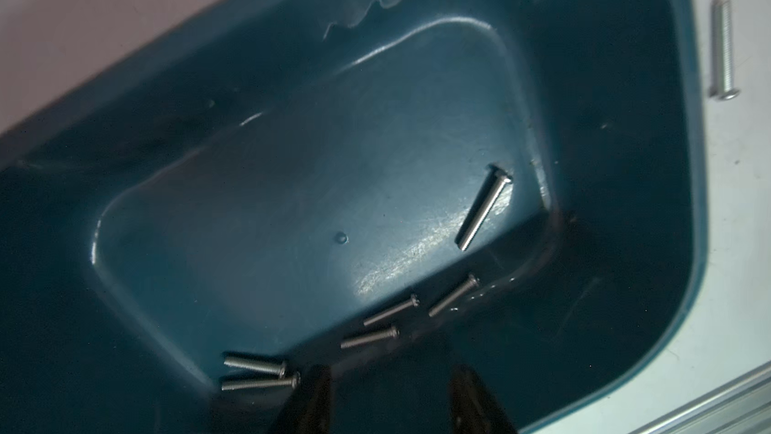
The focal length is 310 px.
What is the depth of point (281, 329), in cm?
17.2
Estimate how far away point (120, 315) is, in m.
0.155
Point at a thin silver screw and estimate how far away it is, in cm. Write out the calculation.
Pixel: (383, 334)
Edge pixels: (340, 343), (398, 331)
Apparent span = √((398 - 340)² + (343 - 331)²) = 59 px
Physical span ≈ 3.4 cm
Depth = focal length × physical span / apparent span = 310 × 3.4 / 59 = 17.9 cm
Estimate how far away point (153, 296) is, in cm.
15.5
